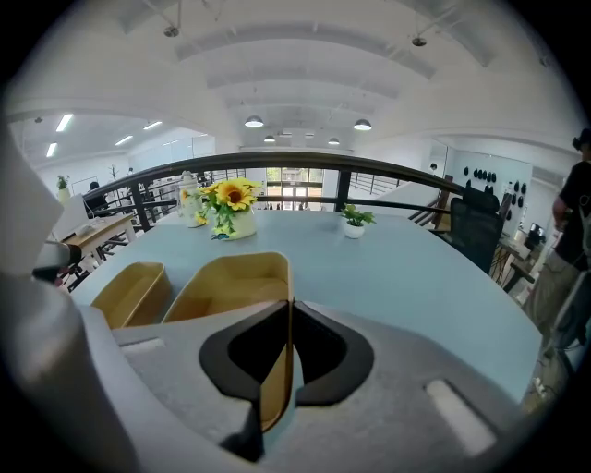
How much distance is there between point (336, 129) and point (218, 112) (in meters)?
4.263

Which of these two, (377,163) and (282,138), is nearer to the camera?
(377,163)

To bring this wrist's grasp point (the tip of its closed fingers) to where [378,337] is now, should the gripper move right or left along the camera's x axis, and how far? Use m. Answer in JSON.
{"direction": "right", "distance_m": 0.051}

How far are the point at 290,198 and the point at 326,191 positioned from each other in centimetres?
542.2

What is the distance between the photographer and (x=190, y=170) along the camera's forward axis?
0.625 meters

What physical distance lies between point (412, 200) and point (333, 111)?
3.939m

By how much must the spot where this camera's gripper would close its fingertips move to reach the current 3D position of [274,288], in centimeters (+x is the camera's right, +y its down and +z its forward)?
(-1.2, 1.4, 6.1)

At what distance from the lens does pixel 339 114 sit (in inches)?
146.88

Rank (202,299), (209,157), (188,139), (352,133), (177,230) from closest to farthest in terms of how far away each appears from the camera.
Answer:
(202,299) < (177,230) < (209,157) < (188,139) < (352,133)

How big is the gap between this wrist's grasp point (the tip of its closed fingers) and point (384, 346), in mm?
79

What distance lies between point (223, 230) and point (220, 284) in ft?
0.516

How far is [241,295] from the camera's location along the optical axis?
165 millimetres

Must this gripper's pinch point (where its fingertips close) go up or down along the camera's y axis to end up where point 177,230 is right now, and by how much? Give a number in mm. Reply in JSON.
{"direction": "up", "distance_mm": 69}

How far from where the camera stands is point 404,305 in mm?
190

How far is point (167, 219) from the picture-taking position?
1.733 feet

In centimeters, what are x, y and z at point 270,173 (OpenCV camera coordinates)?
(-84.8, -269.0, 578.1)

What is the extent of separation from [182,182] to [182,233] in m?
0.173

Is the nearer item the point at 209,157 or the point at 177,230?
the point at 177,230

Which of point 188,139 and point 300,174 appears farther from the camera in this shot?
point 300,174

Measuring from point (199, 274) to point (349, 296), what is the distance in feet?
0.762

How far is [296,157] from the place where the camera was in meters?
0.608

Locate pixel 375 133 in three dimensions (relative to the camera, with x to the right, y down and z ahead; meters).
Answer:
(2.988, -3.538, 3.801)

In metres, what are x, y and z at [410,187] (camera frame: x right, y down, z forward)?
(2.216, -0.879, 2.027)

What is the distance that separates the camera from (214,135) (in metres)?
3.719

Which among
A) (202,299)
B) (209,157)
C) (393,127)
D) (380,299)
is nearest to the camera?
(202,299)

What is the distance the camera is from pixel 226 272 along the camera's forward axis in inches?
6.94

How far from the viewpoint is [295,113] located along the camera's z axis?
3.968m
